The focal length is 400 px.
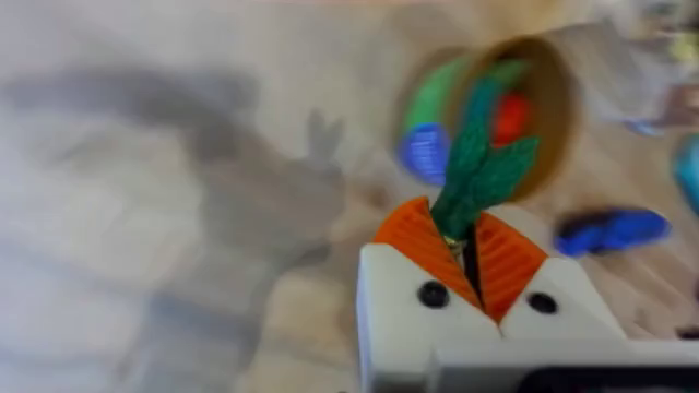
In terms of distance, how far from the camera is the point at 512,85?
1.242 ft

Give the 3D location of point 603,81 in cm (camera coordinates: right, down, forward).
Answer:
(31.3, -14.5, 48.4)

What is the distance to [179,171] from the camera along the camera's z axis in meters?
0.31

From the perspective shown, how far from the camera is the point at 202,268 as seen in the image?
32.7 cm

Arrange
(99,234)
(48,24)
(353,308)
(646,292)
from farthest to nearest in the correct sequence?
1. (646,292)
2. (353,308)
3. (99,234)
4. (48,24)

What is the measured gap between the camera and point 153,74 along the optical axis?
11.35 inches

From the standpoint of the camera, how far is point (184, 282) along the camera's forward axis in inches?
12.68

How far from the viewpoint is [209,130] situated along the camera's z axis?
0.31m

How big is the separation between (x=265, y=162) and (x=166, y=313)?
0.15 m

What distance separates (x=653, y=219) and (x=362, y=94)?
0.47 m

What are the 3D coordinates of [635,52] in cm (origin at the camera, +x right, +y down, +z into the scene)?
(32.2, -16.4, 44.3)

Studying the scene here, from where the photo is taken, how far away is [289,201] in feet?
1.15

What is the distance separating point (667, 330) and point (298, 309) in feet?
2.33

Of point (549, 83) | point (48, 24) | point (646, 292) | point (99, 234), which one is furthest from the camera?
point (646, 292)

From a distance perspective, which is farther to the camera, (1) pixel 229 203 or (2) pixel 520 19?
(2) pixel 520 19

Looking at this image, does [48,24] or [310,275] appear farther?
[310,275]

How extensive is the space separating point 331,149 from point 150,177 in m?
0.15

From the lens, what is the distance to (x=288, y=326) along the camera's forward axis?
1.215 ft

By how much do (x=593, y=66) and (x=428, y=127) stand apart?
288 mm

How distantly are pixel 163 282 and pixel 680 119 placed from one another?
0.62 m

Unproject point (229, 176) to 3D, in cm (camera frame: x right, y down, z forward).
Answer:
(-9.5, -2.0, 32.5)

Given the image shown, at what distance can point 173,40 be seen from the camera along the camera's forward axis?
0.950ft
